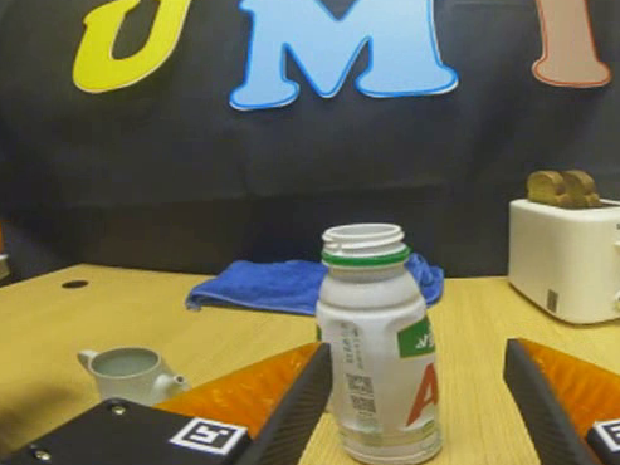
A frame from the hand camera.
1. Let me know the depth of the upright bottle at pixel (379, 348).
~18.2cm.
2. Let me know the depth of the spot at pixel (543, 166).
~53.5cm.
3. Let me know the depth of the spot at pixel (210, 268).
~71.4cm.
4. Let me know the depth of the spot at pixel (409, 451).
~19.6cm.
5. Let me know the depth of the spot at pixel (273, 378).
~11.9cm.
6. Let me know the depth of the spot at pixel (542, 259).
~39.1cm.
